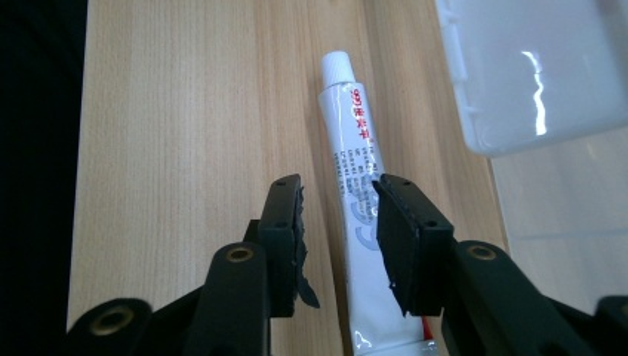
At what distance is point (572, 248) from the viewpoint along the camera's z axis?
148 mm

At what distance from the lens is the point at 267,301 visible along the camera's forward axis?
0.198 feet

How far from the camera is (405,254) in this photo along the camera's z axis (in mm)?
78

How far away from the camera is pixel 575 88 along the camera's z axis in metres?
0.082

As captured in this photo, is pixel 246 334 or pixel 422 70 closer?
pixel 246 334

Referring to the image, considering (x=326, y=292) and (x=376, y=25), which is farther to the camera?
(x=376, y=25)

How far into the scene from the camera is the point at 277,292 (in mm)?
77

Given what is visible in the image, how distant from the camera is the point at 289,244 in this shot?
0.075 metres

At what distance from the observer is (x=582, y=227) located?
15.0cm

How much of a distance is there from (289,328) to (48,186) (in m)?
0.123

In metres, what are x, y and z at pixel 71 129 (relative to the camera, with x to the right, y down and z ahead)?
(-0.112, -0.023, 0.149)

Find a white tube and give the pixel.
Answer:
[354, 174]

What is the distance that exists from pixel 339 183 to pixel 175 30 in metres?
0.115

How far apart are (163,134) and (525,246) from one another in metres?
0.175

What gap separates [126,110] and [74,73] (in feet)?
0.115

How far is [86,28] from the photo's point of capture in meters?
0.160

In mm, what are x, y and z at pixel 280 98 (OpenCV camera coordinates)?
(-16, -39, 157)

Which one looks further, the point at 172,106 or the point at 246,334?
the point at 172,106
